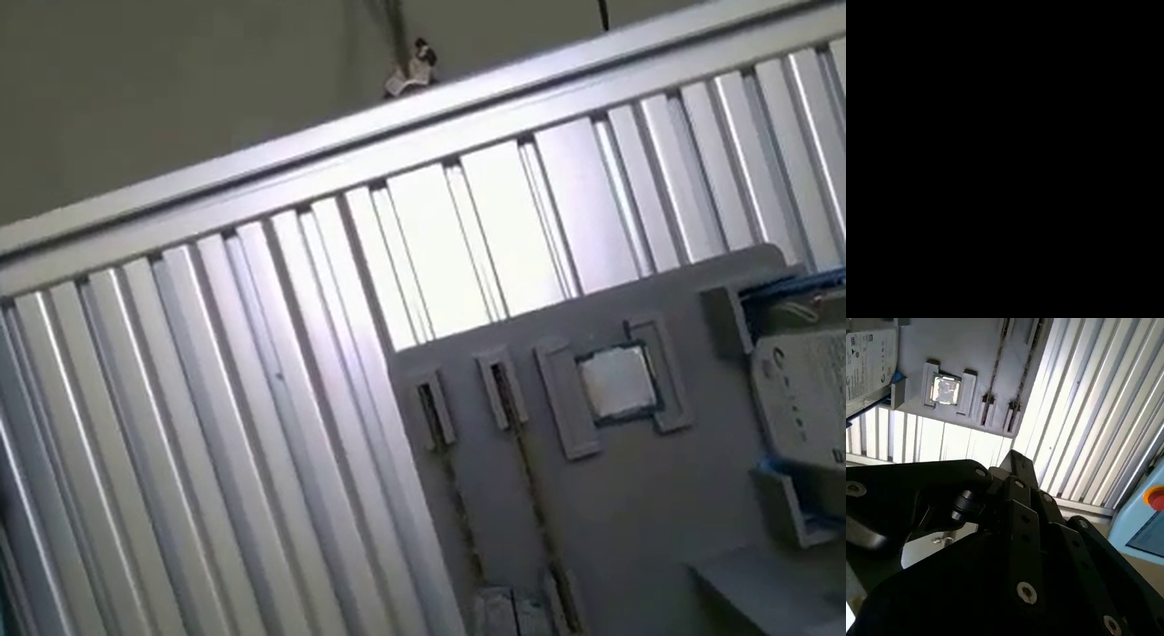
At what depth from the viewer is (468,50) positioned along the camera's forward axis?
1.149 meters

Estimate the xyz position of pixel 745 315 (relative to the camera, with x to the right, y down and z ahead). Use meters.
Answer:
(0.153, -0.001, 0.350)

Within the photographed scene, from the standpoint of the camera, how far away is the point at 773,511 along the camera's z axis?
349mm

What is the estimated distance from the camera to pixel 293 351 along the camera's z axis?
387mm

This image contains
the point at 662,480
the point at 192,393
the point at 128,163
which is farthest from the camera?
the point at 128,163

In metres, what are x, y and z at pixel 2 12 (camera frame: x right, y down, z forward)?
(-0.666, -0.482, 1.256)

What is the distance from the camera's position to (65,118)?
4.048ft

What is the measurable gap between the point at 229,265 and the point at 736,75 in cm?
27.6

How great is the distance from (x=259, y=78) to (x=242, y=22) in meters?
0.096

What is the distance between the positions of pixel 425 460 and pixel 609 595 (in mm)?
115

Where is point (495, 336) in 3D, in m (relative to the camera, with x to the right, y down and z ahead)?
(0.036, 0.009, 0.375)

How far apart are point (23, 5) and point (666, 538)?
1.314 m

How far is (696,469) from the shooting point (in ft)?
1.198

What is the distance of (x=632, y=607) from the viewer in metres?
0.362

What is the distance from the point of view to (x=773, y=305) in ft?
1.055

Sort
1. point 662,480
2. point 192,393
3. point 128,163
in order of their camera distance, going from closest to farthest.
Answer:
point 662,480 → point 192,393 → point 128,163

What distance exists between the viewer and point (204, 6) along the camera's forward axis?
1.231m

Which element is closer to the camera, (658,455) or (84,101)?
(658,455)

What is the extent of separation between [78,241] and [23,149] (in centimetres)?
97.8

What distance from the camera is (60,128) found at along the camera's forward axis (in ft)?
4.046

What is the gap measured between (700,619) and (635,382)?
0.126 m

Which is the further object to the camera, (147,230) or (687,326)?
(147,230)

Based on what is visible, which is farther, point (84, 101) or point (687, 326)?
point (84, 101)
